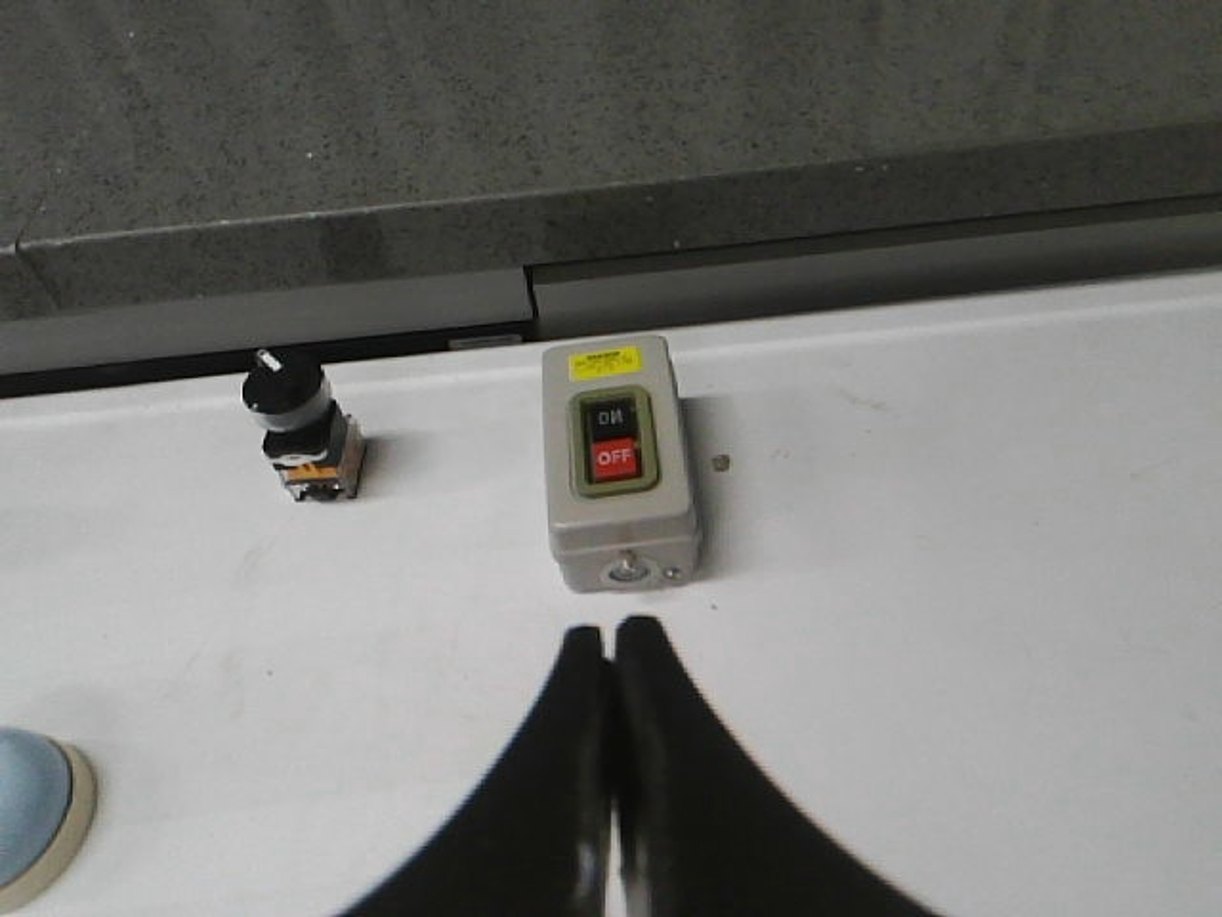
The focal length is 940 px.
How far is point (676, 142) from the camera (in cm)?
43.5
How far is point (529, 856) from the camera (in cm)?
6.7
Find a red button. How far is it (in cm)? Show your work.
Location: (613, 457)
Opposite edges: (590, 463), (636, 456)
Apparent size = sqrt((636 - 590)^2 + (463 - 456)^2) = 47 px
True size: about 1.8 cm
Distance = focal length * true size / apparent size = 940 * 1.8 / 47 = 36.0 cm
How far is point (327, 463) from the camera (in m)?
0.419
